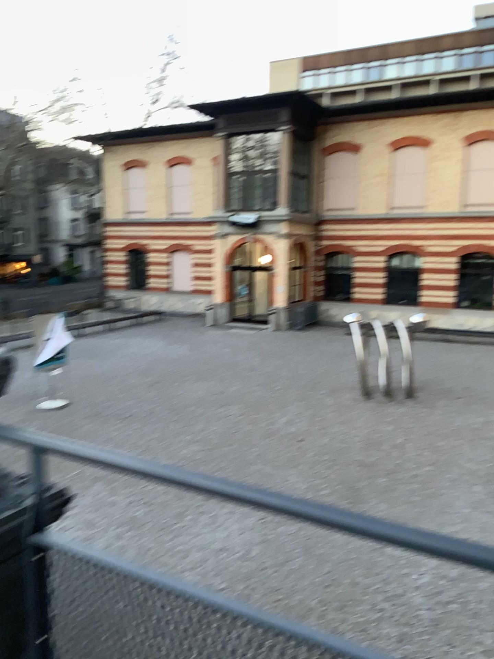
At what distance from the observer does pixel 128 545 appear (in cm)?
112

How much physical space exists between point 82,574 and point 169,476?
1.05ft

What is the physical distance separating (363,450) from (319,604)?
0.27 meters

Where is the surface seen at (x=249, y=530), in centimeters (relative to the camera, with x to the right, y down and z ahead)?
(1, 37, 96)

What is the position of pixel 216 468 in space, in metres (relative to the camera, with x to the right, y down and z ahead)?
(-0.05, 0.26, 0.96)

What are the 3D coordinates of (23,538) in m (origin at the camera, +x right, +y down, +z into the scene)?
(-0.54, 0.52, 1.31)

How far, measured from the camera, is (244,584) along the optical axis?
0.97 meters

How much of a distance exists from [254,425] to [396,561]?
1.37ft

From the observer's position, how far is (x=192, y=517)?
1.01m

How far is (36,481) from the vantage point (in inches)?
54.2

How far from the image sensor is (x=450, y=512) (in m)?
0.79

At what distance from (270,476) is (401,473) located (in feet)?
0.72

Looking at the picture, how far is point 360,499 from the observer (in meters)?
0.84

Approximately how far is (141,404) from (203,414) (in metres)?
0.18

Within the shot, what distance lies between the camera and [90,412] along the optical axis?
124 centimetres

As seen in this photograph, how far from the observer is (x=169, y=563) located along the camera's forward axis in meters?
1.05

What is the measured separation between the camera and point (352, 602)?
852mm
